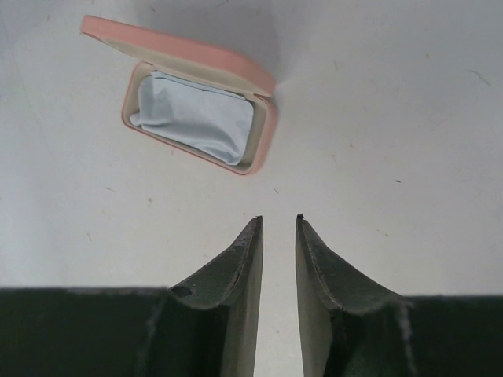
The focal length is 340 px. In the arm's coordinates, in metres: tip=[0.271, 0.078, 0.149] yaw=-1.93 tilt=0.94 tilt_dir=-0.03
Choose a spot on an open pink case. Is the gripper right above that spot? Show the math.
Open pink case: pixel (182, 55)
Going straight down, the gripper lands at: (348, 205)
Error right in the image ≈ -0.093 m
Error up in the image ≈ 0.105 m
Image right, in the arm's axes = (cos(yaw), sin(yaw)) = (cos(-1.93), sin(-1.93)) = (-0.352, -0.936)
Image up, in the arm's axes = (-sin(yaw), cos(yaw)) = (0.936, -0.352)
Move = error right × image right + error up × image up = -0.093 × (-0.352, -0.936) + 0.105 × (0.936, -0.352) = (0.131, 0.050) m
Goal = tip + move = (0.271, 0.078) + (0.131, 0.050) = (0.402, 0.128) m
Distance to move = √(0.131² + 0.050²) = 0.140 m
Lined up (within 0.02 m)? 0.140 ≥ 0.02, so no
